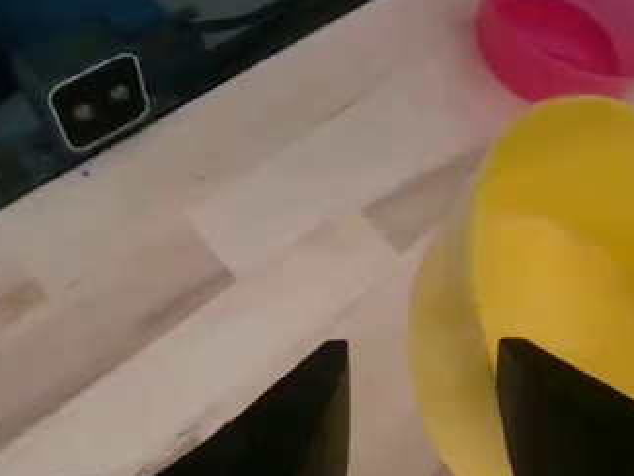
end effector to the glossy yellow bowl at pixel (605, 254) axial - 8.6 centimetres
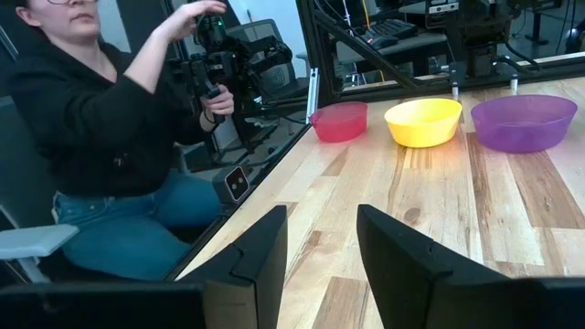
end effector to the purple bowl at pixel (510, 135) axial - 28.8 centimetres
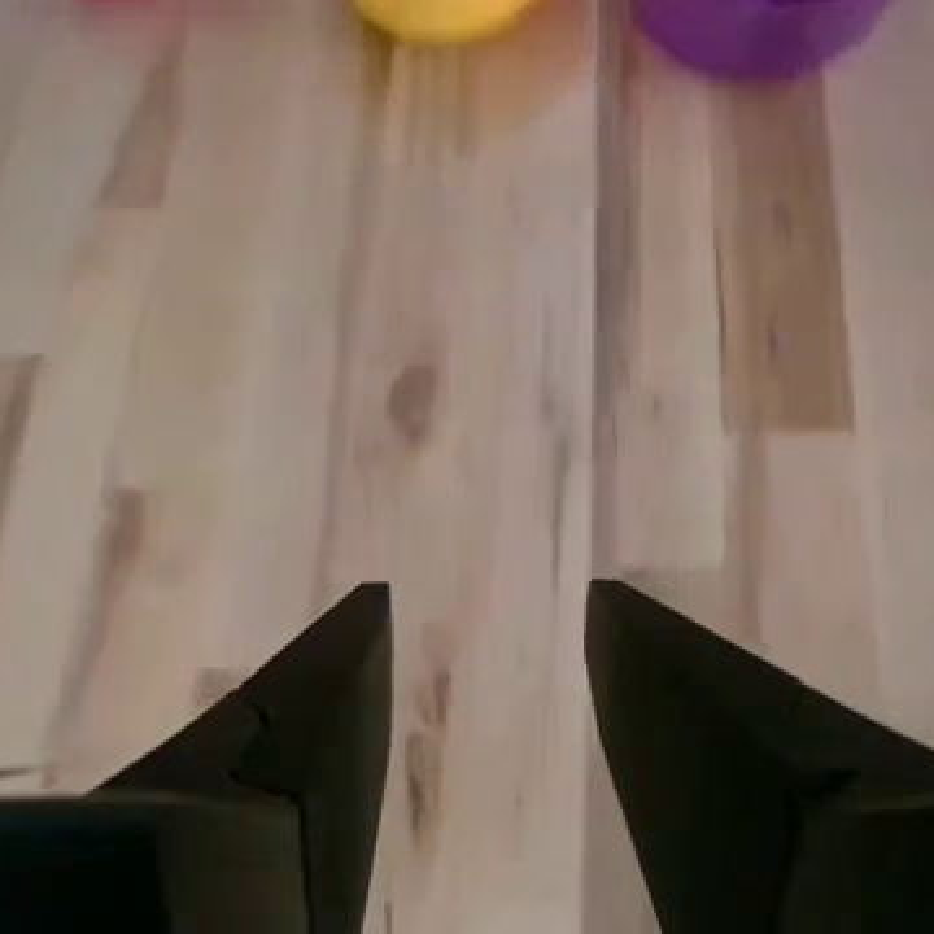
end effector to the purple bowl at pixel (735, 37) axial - 26.4 centimetres
